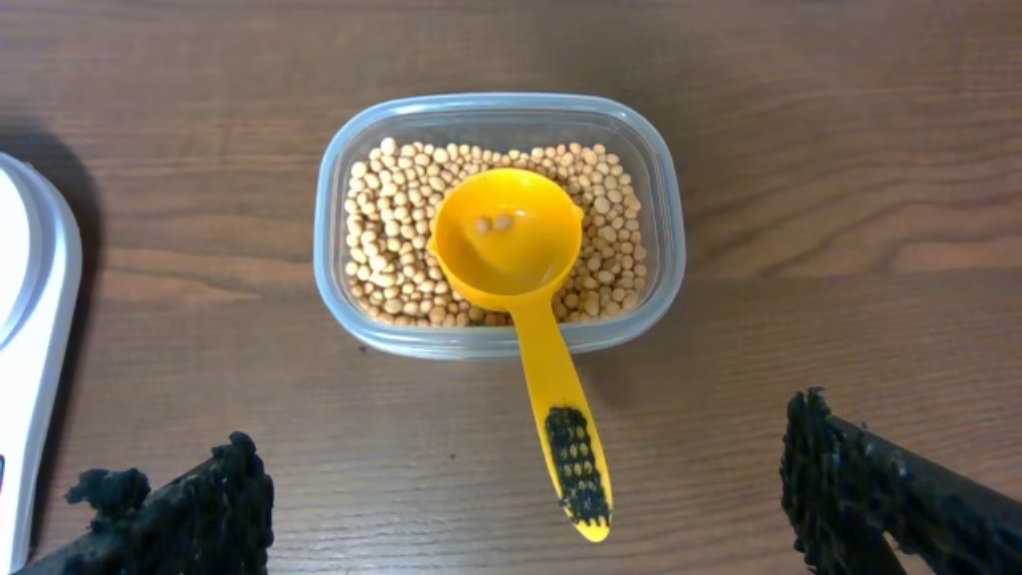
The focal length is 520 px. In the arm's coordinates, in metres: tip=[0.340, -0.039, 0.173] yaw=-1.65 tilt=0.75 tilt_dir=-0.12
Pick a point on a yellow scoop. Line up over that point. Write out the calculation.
Yellow scoop: pixel (510, 240)
Going straight down, the gripper lands at: (491, 461)
Offset right in the image ≈ 0.007 m
Offset up in the image ≈ 0.103 m
Image right, in the arm's axes = (cos(yaw), sin(yaw)) = (cos(-1.65), sin(-1.65)) = (-0.079, -0.997)
Image up, in the arm's axes = (-sin(yaw), cos(yaw)) = (0.997, -0.079)
Move = offset right · image right + offset up · image up = 0.007 · (-0.079, -0.997) + 0.103 · (0.997, -0.079) = (0.102, -0.015) m
Goal = tip + move = (0.340, -0.039) + (0.102, -0.015) = (0.442, -0.054) m
Length of the move = √(0.102² + (-0.015)²) = 0.103 m
Already lined up (within 0.02 m)? 0.103 ≥ 0.02, so no
